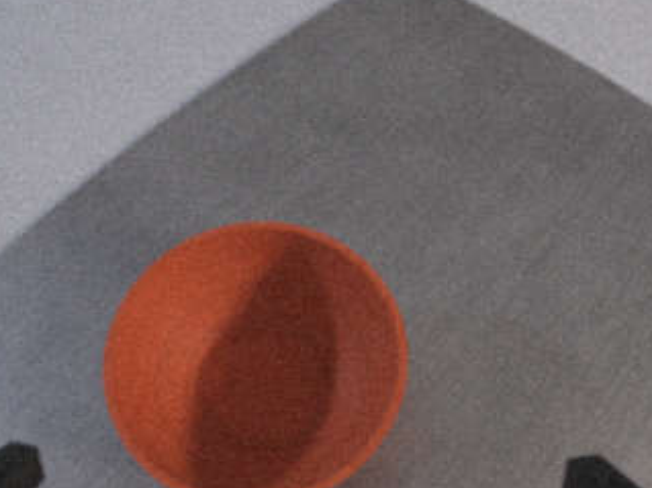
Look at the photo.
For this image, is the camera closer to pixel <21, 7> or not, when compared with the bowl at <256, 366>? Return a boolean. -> false
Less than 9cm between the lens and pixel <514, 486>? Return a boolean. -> false
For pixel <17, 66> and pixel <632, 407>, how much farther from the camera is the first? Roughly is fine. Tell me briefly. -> From the viewpoint, pixel <17, 66> is farther than pixel <632, 407> by approximately 12cm.
